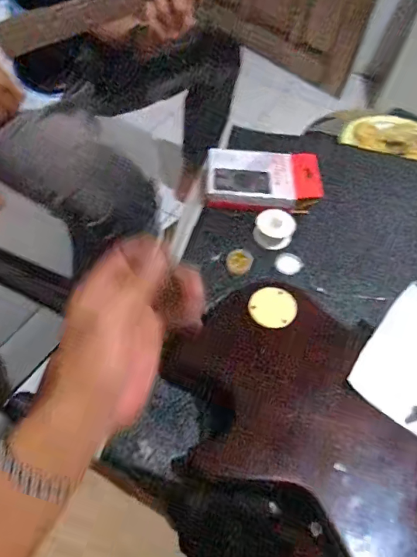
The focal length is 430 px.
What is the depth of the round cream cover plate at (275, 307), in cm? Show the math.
Opposite edges: (247, 307), (297, 307)
True size ≈ 5.8 cm
Size in the image = 297 - 247 = 50 px
Distance = focal length · true size / size in the image = 430 · 5.8 / 50 = 49.9 cm
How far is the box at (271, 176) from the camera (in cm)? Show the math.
Opposite edges: (202, 178), (322, 184)
True size ≈ 18.9 cm
Size in the image = √((322 - 202)² + (184 - 178)²) = 120 px
Distance = focal length · true size / size in the image = 430 · 18.9 / 120 = 67.7 cm
